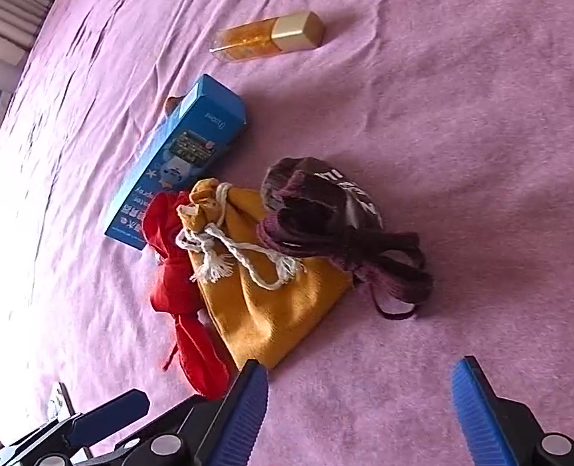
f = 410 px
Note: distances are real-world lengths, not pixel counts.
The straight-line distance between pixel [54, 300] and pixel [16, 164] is 23.7 in.
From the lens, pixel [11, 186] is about 35.0 in away.
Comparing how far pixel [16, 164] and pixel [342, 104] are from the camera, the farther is pixel [16, 164].
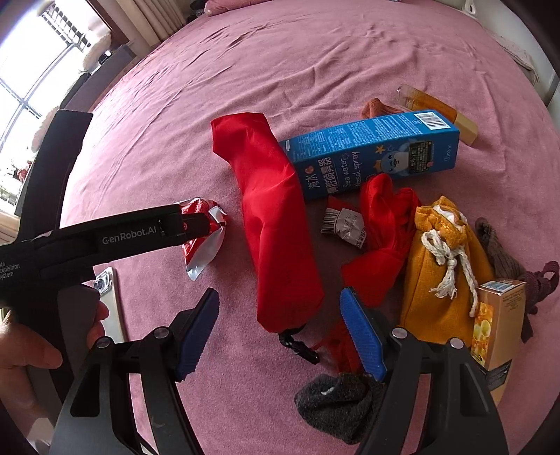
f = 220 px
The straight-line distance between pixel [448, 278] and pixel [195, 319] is 6.2 in.
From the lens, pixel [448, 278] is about 4.5 in away.
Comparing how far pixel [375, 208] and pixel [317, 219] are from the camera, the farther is pixel [317, 219].
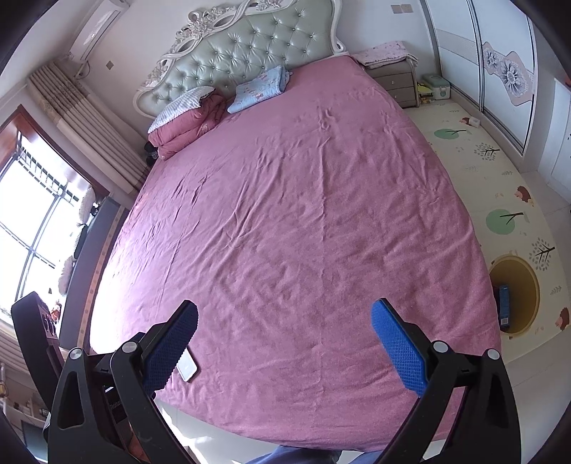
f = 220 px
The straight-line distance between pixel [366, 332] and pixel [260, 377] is 10.0 in.
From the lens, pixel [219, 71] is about 55.8 in away.
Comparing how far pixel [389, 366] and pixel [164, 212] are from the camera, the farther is pixel [164, 212].
